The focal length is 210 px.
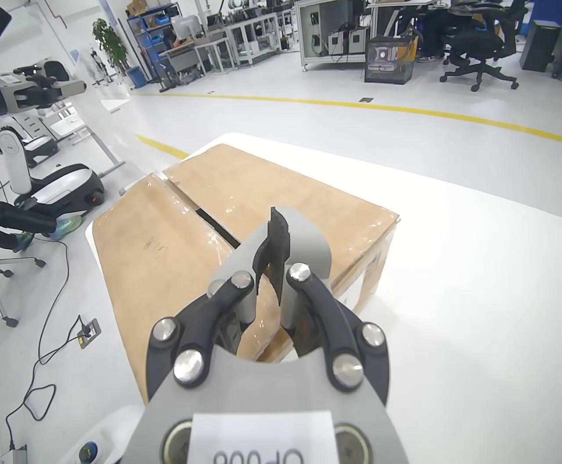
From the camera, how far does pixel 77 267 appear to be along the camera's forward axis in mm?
1351

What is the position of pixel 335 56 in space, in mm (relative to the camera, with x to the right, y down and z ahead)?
(812, -2315, 2800)

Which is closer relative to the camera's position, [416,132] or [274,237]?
[274,237]

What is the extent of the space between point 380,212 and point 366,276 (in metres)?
0.062

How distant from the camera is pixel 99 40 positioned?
4175 mm

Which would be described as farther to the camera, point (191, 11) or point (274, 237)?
point (191, 11)

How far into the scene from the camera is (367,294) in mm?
259

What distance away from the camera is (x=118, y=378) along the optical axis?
0.851 meters

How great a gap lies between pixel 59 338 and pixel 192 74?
5.346m

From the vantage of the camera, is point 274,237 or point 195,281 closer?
point 274,237

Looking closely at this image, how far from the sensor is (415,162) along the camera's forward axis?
1.377m

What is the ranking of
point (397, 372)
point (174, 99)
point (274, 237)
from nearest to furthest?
1. point (274, 237)
2. point (397, 372)
3. point (174, 99)

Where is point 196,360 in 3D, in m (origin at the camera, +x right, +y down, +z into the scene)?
(-0.022, 0.037, 0.056)

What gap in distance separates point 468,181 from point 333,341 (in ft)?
5.277

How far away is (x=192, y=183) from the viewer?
0.288 meters

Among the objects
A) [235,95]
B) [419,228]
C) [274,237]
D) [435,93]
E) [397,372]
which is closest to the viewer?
[274,237]

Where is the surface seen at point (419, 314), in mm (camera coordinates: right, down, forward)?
(190, 121, 272)

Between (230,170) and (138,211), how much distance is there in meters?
0.131

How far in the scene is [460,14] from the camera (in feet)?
6.345

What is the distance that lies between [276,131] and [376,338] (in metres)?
2.227

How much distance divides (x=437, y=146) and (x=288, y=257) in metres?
1.839

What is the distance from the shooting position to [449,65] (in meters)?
2.313

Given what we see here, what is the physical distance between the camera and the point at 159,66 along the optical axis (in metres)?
4.461
